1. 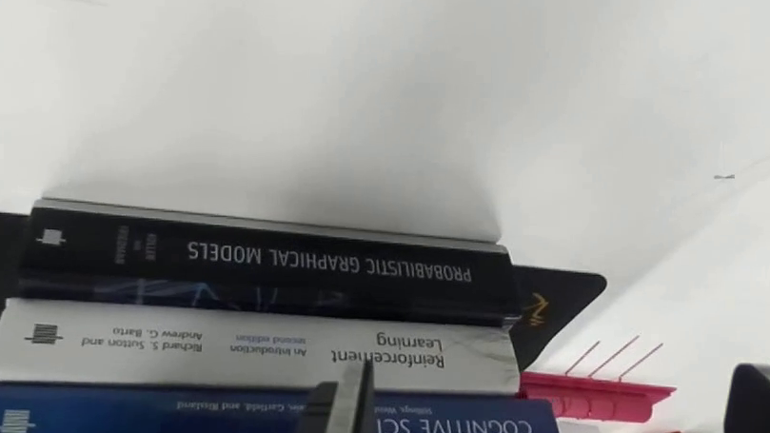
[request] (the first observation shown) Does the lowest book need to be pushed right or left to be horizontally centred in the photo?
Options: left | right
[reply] right
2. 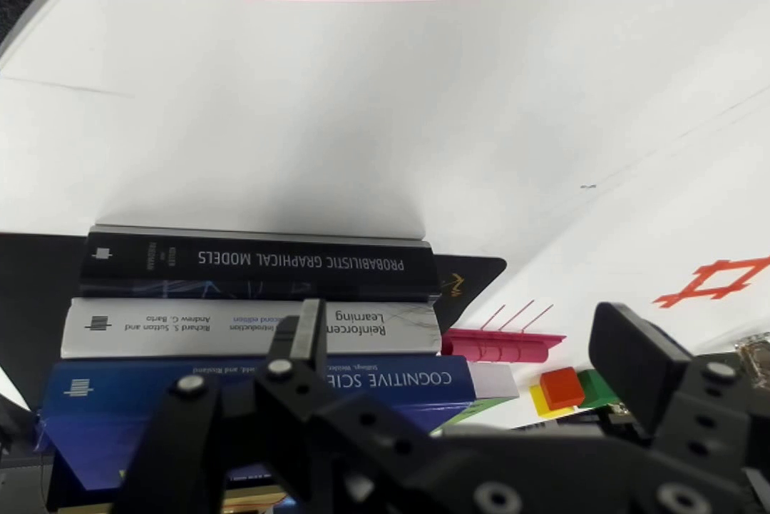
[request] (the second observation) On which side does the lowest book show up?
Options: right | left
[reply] left
